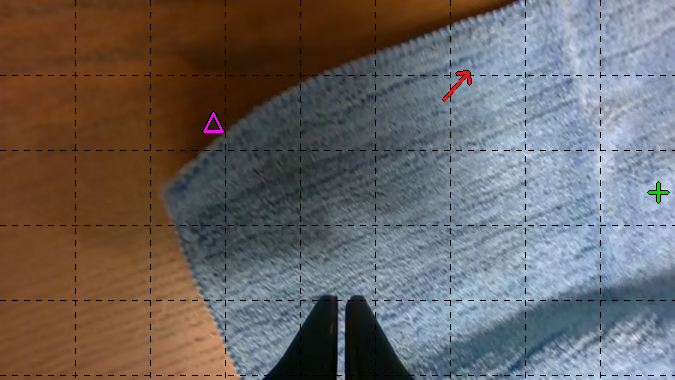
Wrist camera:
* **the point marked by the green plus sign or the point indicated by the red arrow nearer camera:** The point indicated by the red arrow.
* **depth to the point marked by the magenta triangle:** 11 centimeters.
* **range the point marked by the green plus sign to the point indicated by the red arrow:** 10 centimeters.
